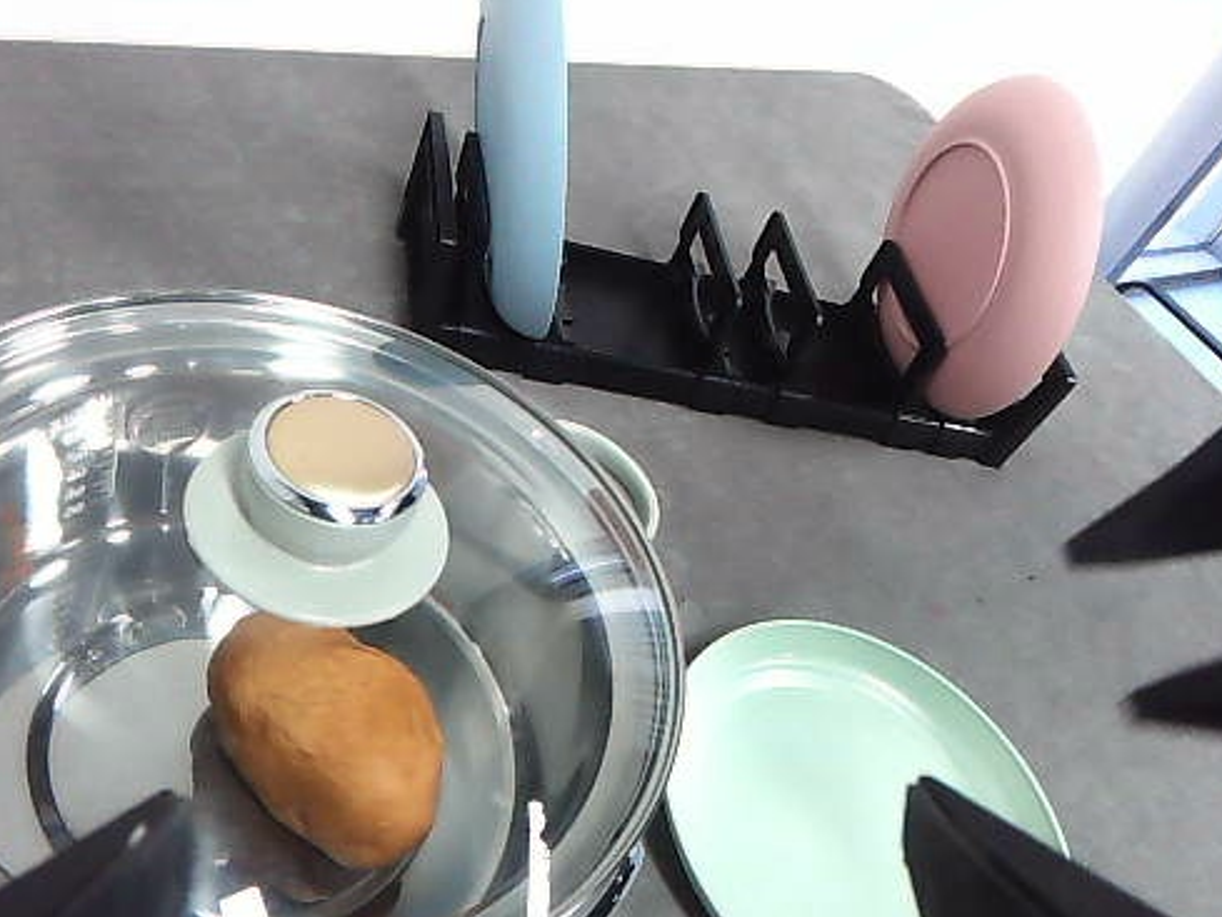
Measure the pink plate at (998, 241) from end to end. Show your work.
Actual span ≈ 18.9 cm
Edges: (994, 83), (994, 413)
Span in pixels = 413 - 83 = 330 px
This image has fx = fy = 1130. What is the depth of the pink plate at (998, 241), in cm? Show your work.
Distance from the camera = focal length · actual span / span in pixels = 1130 · 18.9 / 330 = 64.7 cm
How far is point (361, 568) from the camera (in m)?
0.30
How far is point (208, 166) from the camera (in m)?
0.68
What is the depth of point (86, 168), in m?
0.64
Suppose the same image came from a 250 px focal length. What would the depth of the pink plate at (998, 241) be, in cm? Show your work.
Distance from the camera = focal length · actual span / span in pixels = 250 · 18.9 / 330 = 14.3 cm
